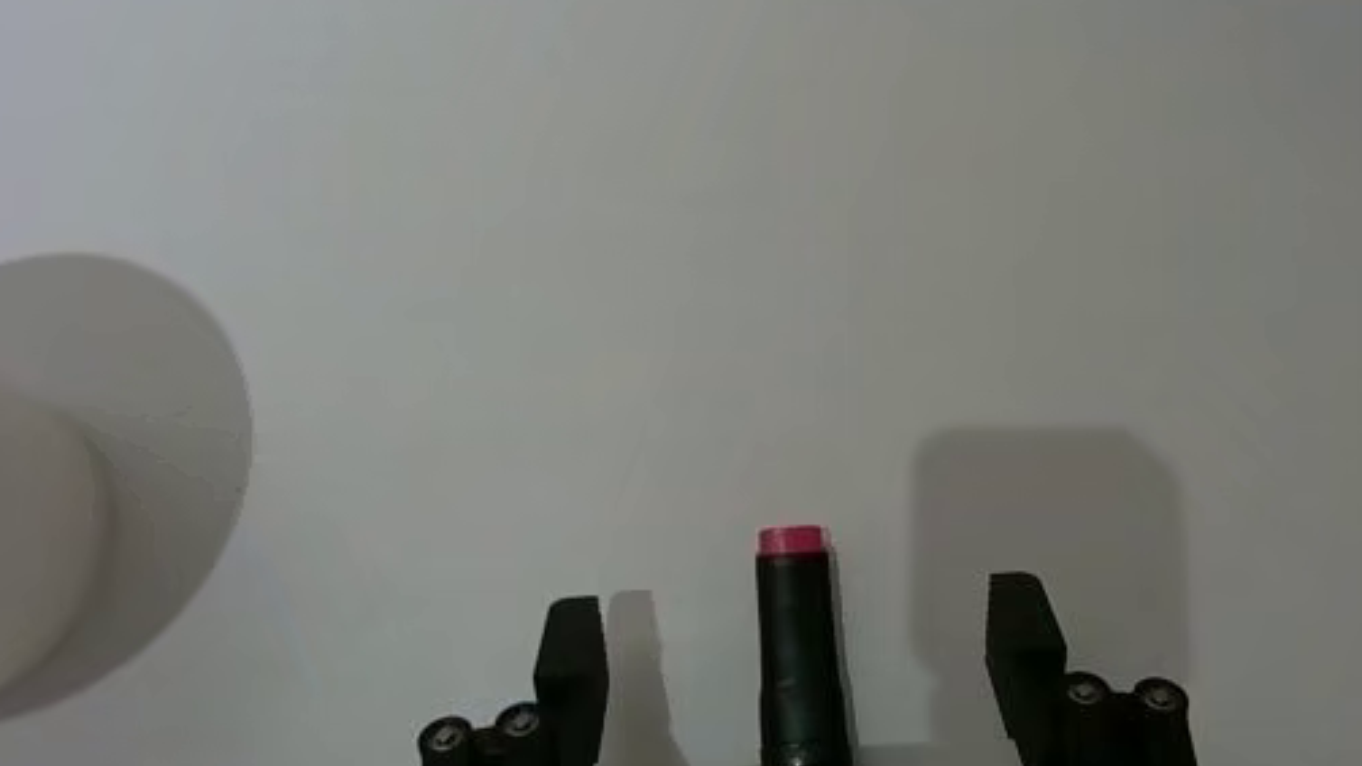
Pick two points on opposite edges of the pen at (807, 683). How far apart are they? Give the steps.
True span ~ 1.7 cm
Edges: (761, 685), (848, 683)
Span in the image = sqrt((848 - 761)**2 + (685 - 683)**2) = 87 px
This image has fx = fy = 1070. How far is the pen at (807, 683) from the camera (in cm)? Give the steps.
Distance from the camera = focal length * true span / span in the image = 1070 * 1.7 / 87 = 20.9 cm
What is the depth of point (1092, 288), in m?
0.241
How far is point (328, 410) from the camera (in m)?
0.230
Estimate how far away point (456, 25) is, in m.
0.261
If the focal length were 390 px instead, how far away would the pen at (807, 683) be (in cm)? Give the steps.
Distance from the camera = focal length * true span / span in the image = 390 * 1.7 / 87 = 7.6 cm
